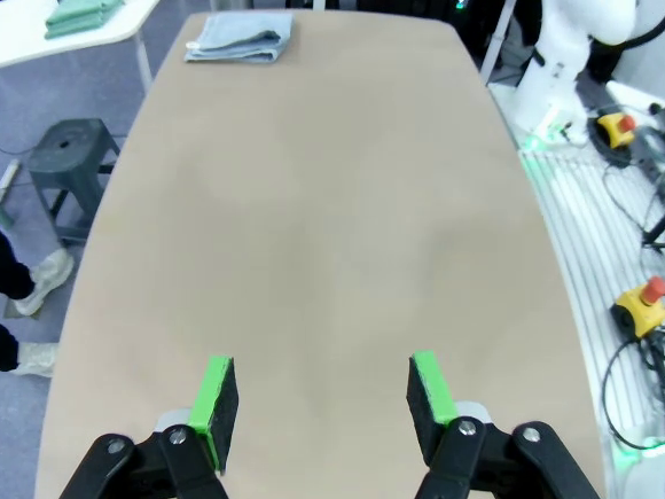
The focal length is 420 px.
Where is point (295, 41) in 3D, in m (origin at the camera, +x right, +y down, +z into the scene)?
(-0.070, -0.400, 0.732)

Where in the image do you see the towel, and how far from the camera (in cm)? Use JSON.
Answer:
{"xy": [240, 37], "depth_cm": 70.4}

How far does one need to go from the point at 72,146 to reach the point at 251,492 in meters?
1.326

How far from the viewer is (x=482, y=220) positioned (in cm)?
51.7

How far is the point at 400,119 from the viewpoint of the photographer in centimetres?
61.5

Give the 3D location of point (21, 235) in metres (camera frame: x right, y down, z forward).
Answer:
(-1.365, -0.069, 1.468)

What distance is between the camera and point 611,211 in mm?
751

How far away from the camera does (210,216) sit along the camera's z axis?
48.7 cm

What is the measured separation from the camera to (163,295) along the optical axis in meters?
0.423

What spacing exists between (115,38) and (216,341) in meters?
0.776

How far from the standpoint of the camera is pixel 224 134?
568 mm

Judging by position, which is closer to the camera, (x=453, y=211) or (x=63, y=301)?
(x=453, y=211)

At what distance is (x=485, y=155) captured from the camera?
589 millimetres

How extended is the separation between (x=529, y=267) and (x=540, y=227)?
0.248 ft

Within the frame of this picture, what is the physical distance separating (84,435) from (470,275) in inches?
17.88

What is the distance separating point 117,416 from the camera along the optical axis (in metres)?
0.345

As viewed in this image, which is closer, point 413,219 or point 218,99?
point 413,219

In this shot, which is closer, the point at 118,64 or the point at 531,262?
the point at 531,262

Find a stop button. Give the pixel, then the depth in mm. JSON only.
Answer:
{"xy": [644, 293], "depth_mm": 552}
